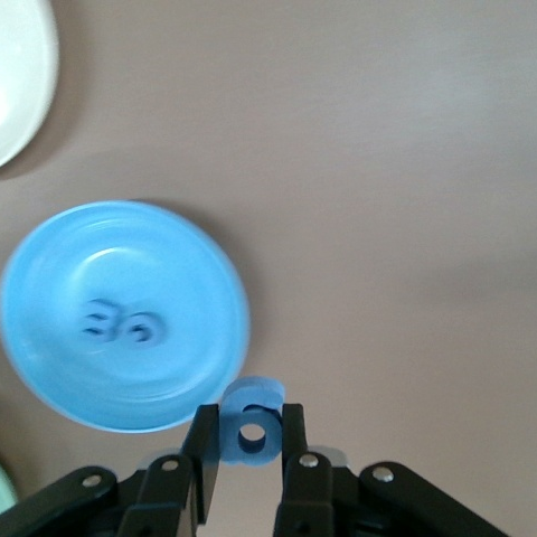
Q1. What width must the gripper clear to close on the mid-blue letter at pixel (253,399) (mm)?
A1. 21 mm or so.

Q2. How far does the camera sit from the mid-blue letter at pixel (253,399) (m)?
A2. Around 0.146 m.

